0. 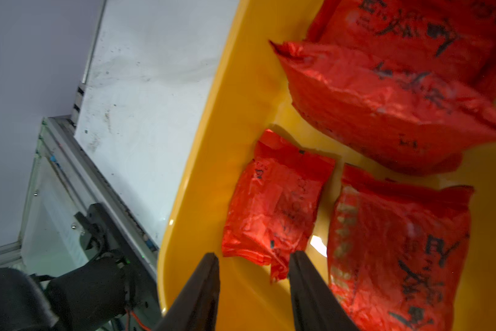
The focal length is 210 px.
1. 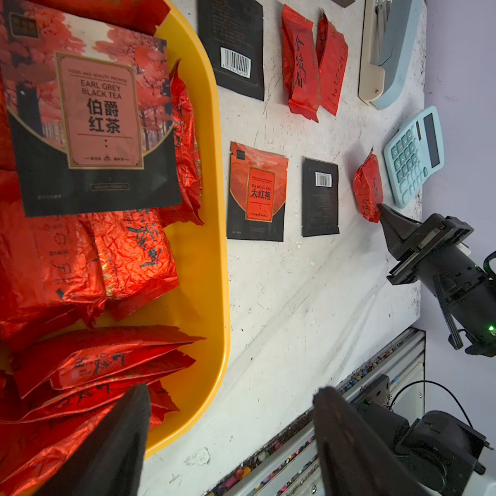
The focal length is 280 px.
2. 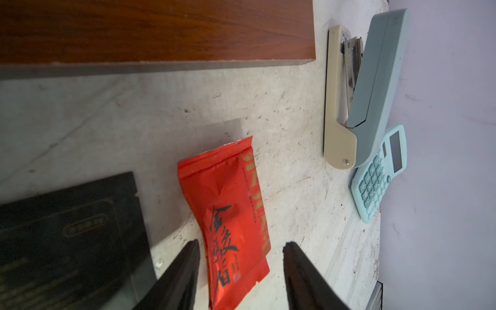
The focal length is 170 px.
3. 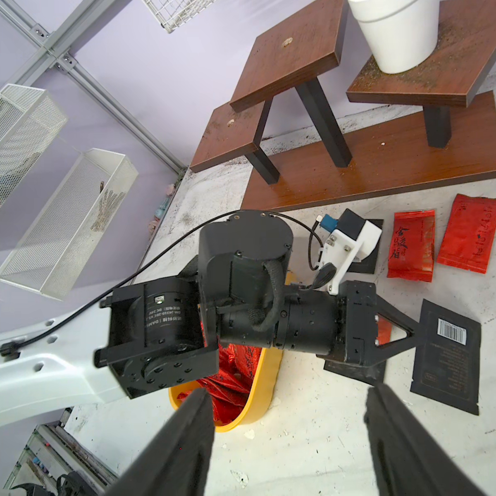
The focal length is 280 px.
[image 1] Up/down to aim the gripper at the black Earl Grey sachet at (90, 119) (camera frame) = up
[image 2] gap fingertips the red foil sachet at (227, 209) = 2.4 cm
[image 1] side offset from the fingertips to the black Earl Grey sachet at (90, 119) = left by 7.4 cm
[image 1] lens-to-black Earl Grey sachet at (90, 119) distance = 14.2 cm
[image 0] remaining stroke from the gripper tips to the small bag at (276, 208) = 4.0 cm
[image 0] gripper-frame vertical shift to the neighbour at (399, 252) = up by 0.2 cm
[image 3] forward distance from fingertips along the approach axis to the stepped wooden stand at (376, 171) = 40.9 cm
